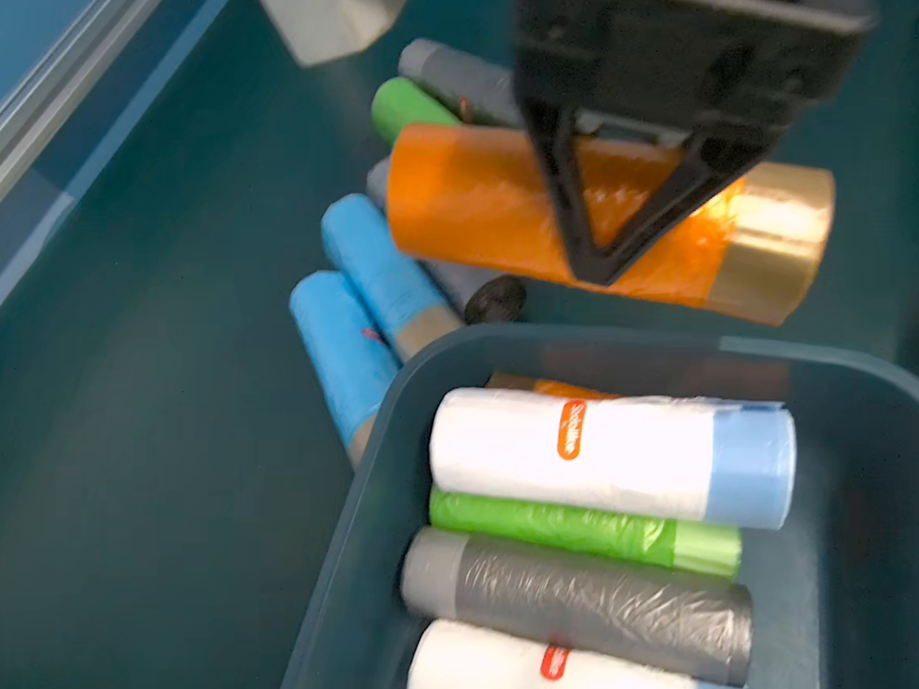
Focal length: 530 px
Input: Could you tell me how long the dark grey roll at x=653, y=616 is in the real world?
Output: 15.4 centimetres
Input: Which of the orange roll at x=468, y=199 or the dark grey roll at x=653, y=616 is the shorter distance from the camera?
Output: The orange roll
